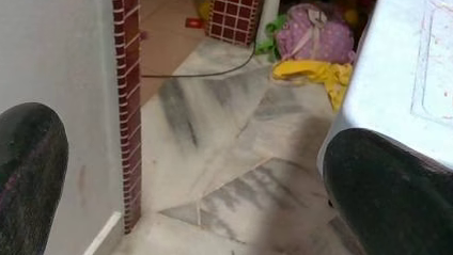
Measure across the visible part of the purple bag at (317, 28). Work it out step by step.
True span ≈ 19.2 cm
Endpoints: (315, 59), (319, 4)
Span in pixels = √((319 − 315)² + (59 − 4)²) = 55 px
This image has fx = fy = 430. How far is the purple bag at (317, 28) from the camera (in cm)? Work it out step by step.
Distance = focal length × true span ÷ span in pixels = 430 × 19.2 ÷ 55 = 150.1 cm
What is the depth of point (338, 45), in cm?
144.8
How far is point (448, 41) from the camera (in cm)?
27.9
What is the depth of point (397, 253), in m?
0.08
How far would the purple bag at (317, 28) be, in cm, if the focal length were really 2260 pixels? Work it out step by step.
Distance = focal length × true span ÷ span in pixels = 2260 × 19.2 ÷ 55 = 788.9 cm
